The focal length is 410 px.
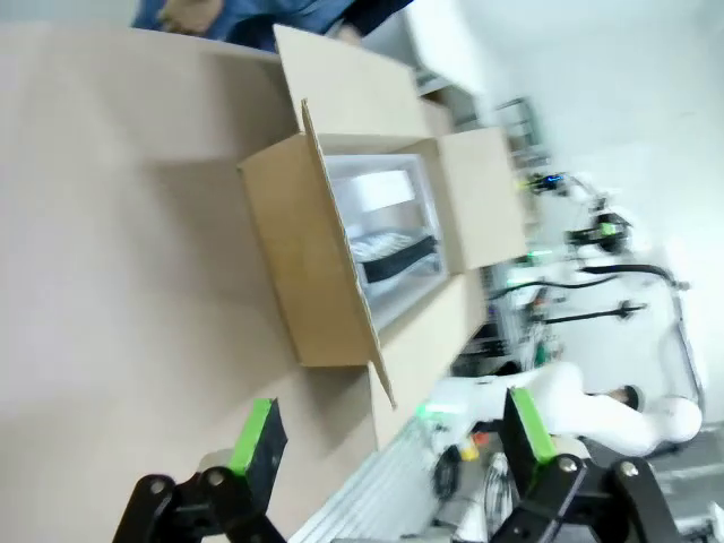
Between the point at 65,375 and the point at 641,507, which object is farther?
the point at 65,375

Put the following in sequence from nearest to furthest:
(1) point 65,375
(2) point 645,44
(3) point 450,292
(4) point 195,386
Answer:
(1) point 65,375, (4) point 195,386, (3) point 450,292, (2) point 645,44

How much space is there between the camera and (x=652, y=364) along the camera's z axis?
2.844m

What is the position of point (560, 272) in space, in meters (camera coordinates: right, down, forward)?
(1.042, -0.030, 1.986)

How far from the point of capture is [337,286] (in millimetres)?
414

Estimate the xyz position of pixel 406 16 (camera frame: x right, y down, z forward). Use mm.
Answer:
(123, -717, 965)

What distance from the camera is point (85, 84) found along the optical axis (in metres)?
0.286

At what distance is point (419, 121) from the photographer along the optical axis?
62.4cm

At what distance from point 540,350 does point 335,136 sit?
2047mm

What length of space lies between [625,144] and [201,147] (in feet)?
10.443

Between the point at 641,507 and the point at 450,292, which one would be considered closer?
the point at 641,507

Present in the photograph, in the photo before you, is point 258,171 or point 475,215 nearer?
point 258,171

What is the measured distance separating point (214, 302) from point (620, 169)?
320.4 centimetres

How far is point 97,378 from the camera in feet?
0.915

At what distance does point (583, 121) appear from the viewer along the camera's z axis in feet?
8.820

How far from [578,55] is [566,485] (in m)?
3.403

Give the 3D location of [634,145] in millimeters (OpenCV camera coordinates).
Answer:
(2060, -1002, 2518)

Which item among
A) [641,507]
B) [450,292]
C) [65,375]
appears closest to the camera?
[641,507]

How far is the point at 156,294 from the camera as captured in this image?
339 millimetres

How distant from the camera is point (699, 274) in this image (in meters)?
2.451

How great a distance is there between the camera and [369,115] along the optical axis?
49.5cm

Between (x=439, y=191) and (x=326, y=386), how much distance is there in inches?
14.40

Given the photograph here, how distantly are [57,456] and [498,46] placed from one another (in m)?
3.228
